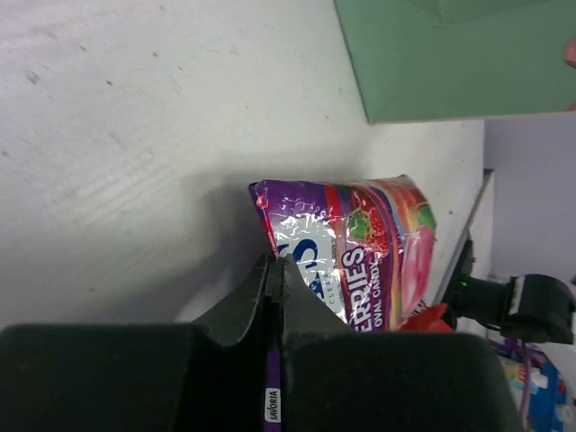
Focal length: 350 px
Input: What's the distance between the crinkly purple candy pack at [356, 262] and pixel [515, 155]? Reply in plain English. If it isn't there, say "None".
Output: Approximately 666 mm.
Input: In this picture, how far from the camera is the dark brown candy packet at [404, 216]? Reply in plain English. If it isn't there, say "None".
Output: None
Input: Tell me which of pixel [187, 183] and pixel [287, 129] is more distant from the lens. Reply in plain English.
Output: Pixel [287, 129] is farther.
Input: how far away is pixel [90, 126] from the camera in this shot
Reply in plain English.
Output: Depth: 107 mm.
